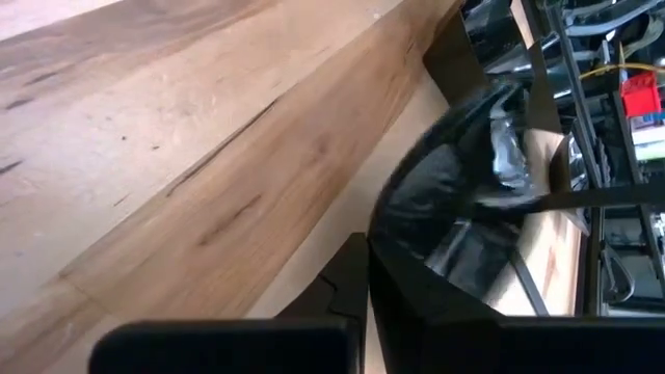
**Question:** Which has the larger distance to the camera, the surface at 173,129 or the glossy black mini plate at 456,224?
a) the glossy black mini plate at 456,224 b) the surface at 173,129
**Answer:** a

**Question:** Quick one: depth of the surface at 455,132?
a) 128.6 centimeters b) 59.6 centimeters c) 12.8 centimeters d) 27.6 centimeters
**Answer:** c

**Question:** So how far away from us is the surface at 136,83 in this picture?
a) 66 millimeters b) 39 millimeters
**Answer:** a

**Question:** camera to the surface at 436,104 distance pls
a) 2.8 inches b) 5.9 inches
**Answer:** b

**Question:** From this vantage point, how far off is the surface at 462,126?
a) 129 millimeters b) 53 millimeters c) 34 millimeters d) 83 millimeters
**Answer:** a

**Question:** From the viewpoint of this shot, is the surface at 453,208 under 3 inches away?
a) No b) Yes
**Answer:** a

